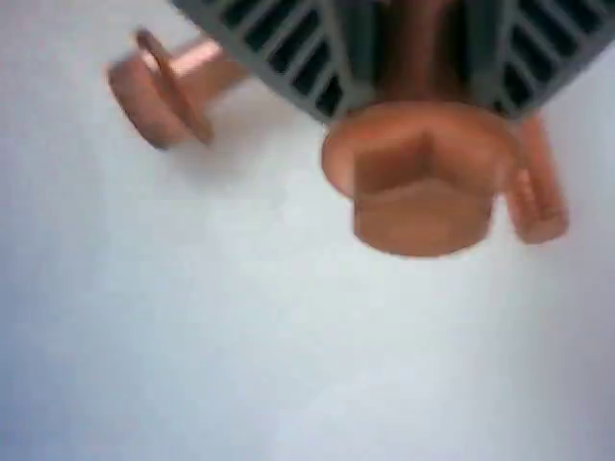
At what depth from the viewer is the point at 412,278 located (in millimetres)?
161

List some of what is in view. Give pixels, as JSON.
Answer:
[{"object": "copper bolt", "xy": [423, 177]}]
